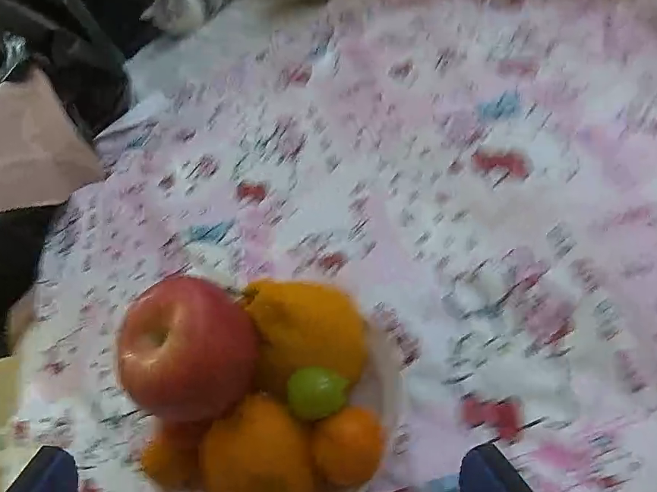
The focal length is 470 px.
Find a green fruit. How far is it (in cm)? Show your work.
Location: (314, 389)
Edge pixels: (287, 394), (345, 394)
Apparent span = 345 − 287 = 58 px
Actual span ≈ 3.4 cm
Depth = focal length × actual span / apparent span = 470 × 3.4 / 58 = 27.6 cm
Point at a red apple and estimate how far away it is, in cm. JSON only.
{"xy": [187, 344], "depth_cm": 23.3}
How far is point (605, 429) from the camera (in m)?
0.22
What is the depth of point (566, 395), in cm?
24.3
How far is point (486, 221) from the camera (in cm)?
33.7
